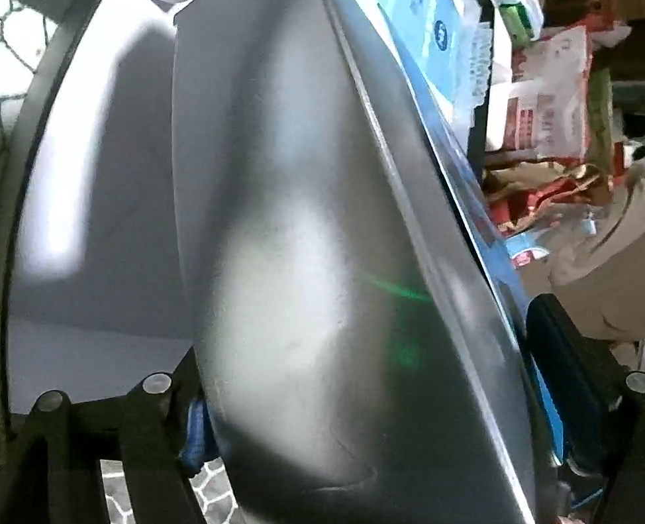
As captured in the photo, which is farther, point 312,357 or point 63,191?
point 63,191

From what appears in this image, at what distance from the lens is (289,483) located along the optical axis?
0.077 m

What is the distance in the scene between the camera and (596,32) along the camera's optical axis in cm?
151.2

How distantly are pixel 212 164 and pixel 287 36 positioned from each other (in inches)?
1.41

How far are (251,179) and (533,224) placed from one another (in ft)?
1.588

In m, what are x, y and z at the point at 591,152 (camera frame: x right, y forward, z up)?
(0.308, 0.385, 0.119)

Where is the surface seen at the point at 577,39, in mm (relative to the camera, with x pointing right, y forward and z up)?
(301, 365, 262)

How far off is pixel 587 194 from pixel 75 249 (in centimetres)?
49.7

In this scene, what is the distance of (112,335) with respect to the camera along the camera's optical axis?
20.5 centimetres

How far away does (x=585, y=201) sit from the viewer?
423 millimetres

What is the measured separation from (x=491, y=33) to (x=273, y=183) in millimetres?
317

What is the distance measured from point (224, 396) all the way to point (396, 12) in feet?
0.779

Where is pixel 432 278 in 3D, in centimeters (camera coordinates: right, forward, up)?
(1.9, 6.9, -0.3)

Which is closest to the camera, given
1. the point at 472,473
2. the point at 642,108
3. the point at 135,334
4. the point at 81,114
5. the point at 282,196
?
the point at 472,473

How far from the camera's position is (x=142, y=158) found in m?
0.207

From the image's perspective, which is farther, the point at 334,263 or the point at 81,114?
the point at 81,114

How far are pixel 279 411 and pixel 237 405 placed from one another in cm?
1.1

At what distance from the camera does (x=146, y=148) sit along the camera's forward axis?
0.683 feet

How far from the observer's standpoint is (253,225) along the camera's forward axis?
86 millimetres

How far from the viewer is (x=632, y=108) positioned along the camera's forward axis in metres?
2.006

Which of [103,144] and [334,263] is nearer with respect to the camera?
[334,263]

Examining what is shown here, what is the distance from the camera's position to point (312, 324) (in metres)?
0.078

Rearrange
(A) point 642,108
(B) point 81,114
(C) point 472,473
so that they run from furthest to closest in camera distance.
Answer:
(A) point 642,108, (B) point 81,114, (C) point 472,473
